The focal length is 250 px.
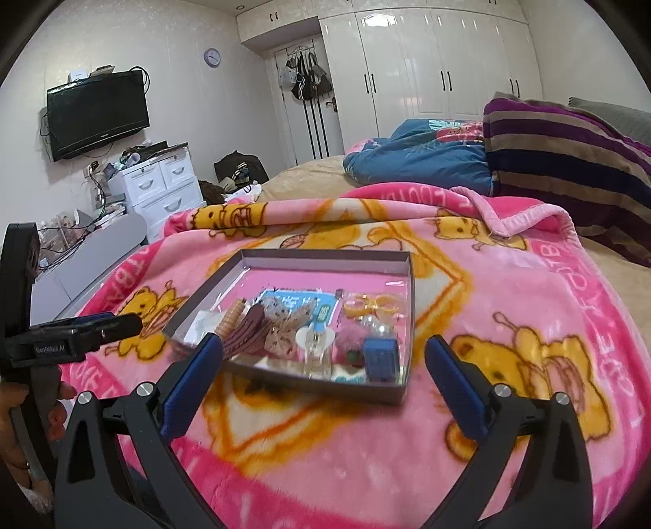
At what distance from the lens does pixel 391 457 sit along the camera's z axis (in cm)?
15.9

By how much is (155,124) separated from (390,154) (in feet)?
5.926

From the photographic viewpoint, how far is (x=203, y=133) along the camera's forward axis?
6.128 feet

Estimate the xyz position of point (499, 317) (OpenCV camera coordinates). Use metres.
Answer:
(0.225, 0.063, 0.259)

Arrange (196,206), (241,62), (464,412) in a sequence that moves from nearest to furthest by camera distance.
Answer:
1. (464,412)
2. (196,206)
3. (241,62)

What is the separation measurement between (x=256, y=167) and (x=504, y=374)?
2407mm

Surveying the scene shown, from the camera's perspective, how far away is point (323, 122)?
2.903 m

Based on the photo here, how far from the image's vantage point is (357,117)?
2.307m

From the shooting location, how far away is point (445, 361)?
0.286ft

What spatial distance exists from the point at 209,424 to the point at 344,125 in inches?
110.30

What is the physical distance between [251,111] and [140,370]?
3.062 metres

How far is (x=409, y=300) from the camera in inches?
11.95

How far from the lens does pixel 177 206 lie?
137.5 cm

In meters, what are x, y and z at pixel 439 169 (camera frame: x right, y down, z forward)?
(0.298, -0.256, 0.559)

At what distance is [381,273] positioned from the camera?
38.9 centimetres

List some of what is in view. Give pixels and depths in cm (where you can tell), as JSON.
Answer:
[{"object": "striped purple blanket", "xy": [570, 163]}, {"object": "pink pompom", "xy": [353, 340], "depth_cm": 24.3}, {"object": "wall TV", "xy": [96, 112]}, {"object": "small blue box", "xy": [381, 358], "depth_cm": 21.4}, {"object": "blue quilt", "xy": [423, 157], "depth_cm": 59.7}]

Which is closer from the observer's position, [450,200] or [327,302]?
[327,302]
